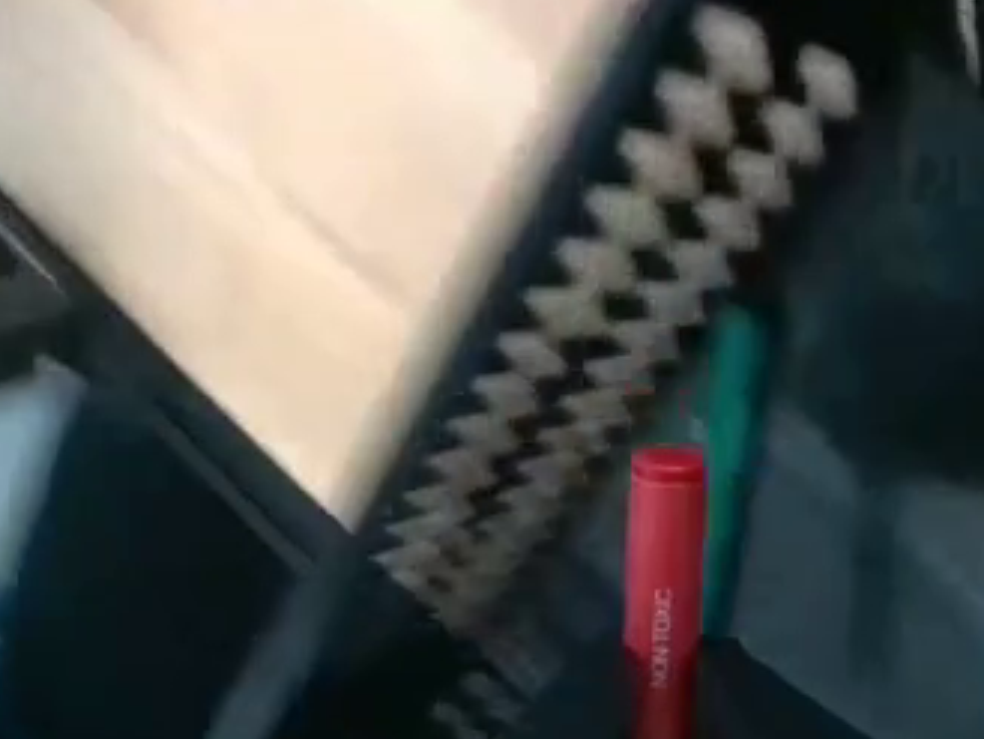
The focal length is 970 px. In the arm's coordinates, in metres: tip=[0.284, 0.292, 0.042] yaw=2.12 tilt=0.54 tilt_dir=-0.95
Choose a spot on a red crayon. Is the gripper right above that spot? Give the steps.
Red crayon: at (662, 611)
Where the gripper would land: (817, 513)
Error right in the picture ≈ 0.001 m
Error up in the picture ≈ 0.010 m, ignoring height (the point only appears below the landing spot because of the viewpoint)
Picture right, in the arm's axes = (cos(yaw), sin(yaw)) = (cos(2.12), sin(2.12)) = (-0.522, 0.853)
Picture up, in the arm's axes = (-sin(yaw), cos(yaw)) = (-0.853, -0.522)
Move = error right × picture right + error up × picture up = 0.001 × (-0.522, 0.853) + 0.010 × (-0.853, -0.522) = (-0.009, -0.004) m
Target = tip + move = (0.284, 0.292) + (-0.009, -0.004) = (0.275, 0.288) m
Length of the move = √((-0.009)² + (-0.004)²) = 0.010 m
Lined up (within 0.02 m)? 0.010 < 0.02, so yes
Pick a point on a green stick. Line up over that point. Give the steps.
Green stick: at (734, 414)
Where the gripper would land: (817, 513)
Error right in the picture ≈ -0.013 m
Error up in the picture ≈ 0.015 m
Picture right, in the arm's axes = (cos(yaw), sin(yaw)) = (cos(2.12), sin(2.12)) = (-0.522, 0.853)
Picture up, in the arm's axes = (-sin(yaw), cos(yaw)) = (-0.853, -0.522)
Move = error right × picture right + error up × picture up = -0.013 × (-0.522, 0.853) + 0.015 × (-0.853, -0.522) = (-0.006, -0.019) m
Target = tip + move = (0.284, 0.292) + (-0.006, -0.019) = (0.278, 0.273) m
Length of the move = √((-0.006)² + (-0.019)²) = 0.01992 m
Lined up before the move (within 0.02 m)? 0.01992 < 0.02, so yes
